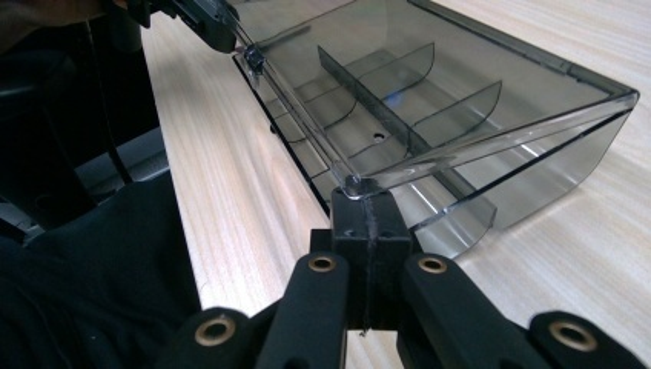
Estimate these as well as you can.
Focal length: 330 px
* **distance from camera to the surface at (367,68):** 247 mm.
* **distance from camera to the surface at (163,323):** 250 mm.
* **distance from camera to the surface at (115,275):** 261 mm.
* **distance from camera to the surface at (401,232):** 75 mm.
* **distance from camera to the surface at (180,162):** 238 mm.
* **distance from camera to the surface at (578,332):** 53 mm.
